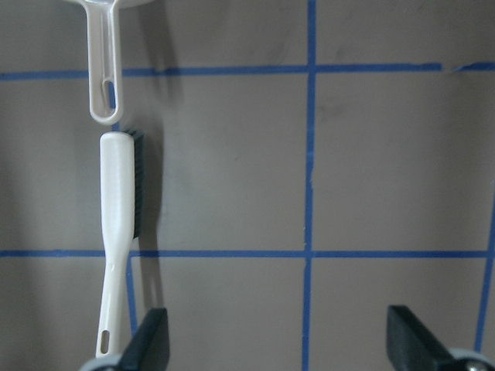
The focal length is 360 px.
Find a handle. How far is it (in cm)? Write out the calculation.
Pixel: (102, 13)
Opposite edges: (88, 62), (120, 62)
Size in pixels = 120 - 88 = 32 px
Physical size ≈ 3.2 cm
Depth = focal length * physical size / size in pixels = 360 * 3.2 / 32 = 36.0 cm
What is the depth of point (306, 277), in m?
0.485
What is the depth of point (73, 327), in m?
0.517
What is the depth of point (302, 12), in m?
0.416
